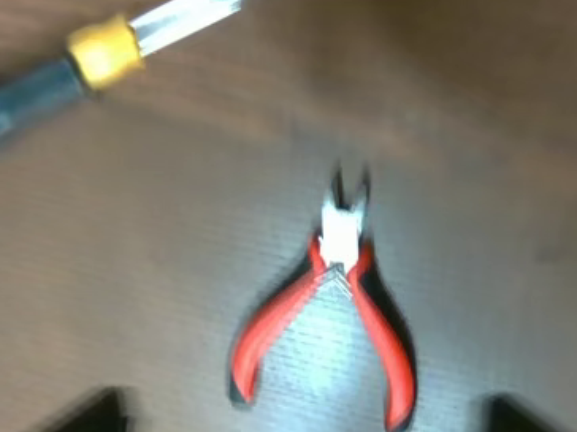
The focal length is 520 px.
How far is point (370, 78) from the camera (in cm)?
18.4
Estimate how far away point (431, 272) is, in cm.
20.1
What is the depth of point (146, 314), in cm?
22.6
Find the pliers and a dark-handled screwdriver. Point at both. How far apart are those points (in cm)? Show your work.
Pliers: pixel (338, 261), depth ≈ 19.8 cm
Dark-handled screwdriver: pixel (111, 45), depth ≈ 18.6 cm
Offset in the image plane ≈ 11.5 cm
Depth offset = 19.8 - 18.6 = 1.2 cm
Straight-line distance = √(offset in the image plane² + depth offset²) = √(11.5² + 1.2²) = 11.6 cm
